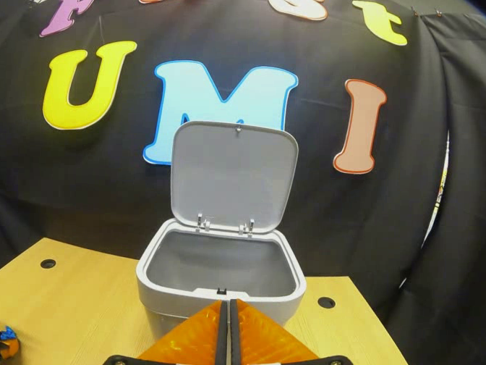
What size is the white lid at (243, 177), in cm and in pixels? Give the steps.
Physical span ≈ 18.8 cm
Edges: (172, 171), (291, 182)
Apparent span = √((291 - 172)² + (182 - 171)²) = 120 px
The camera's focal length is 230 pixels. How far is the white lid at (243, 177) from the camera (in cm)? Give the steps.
Distance from the camera = focal length · physical span / apparent span = 230 · 18.8 / 120 = 36.0 cm
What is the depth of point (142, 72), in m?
0.47
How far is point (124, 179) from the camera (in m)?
0.56
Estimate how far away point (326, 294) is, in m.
0.60
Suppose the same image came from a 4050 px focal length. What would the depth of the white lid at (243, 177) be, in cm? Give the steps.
Distance from the camera = focal length · physical span / apparent span = 4050 · 18.8 / 120 = 634.5 cm
